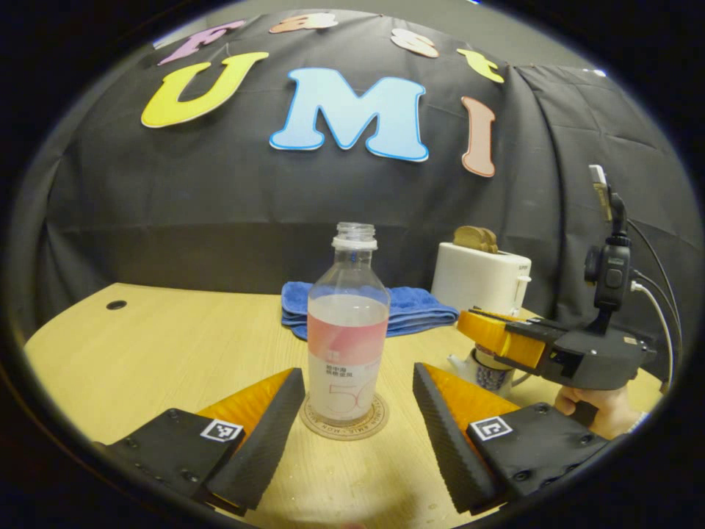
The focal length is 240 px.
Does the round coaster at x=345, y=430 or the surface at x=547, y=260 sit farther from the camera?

That would be the surface at x=547, y=260.

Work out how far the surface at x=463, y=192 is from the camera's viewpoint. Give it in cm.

Maybe 53.7 centimetres.

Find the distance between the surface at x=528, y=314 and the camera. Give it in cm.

Its depth is about 49.9 centimetres.

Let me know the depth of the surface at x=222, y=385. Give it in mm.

218 millimetres.

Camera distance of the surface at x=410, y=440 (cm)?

16.2 centimetres.

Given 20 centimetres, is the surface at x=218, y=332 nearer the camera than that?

No

